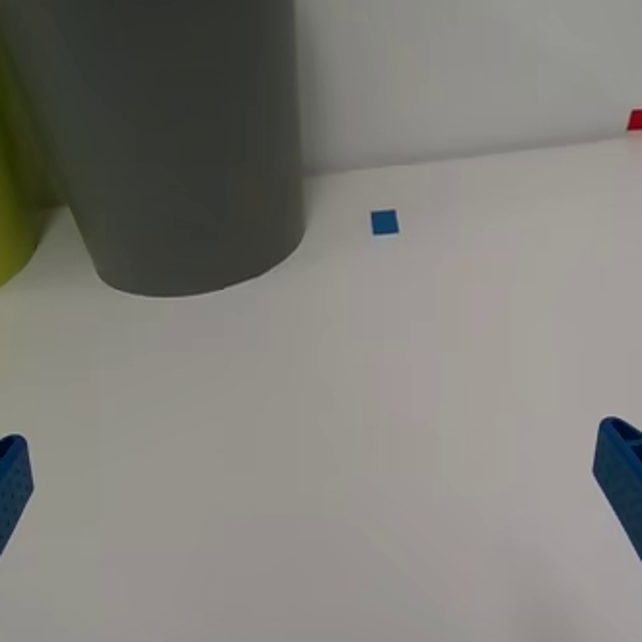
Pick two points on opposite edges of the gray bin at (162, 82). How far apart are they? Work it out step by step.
True size ~ 16.6 cm
Edge pixels: (34, 123), (297, 79)
Apparent size = sqrt((297 - 34)**2 + (123 - 79)**2) = 267 px
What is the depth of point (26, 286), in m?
0.538
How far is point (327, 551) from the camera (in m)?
0.310
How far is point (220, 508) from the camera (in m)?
0.337
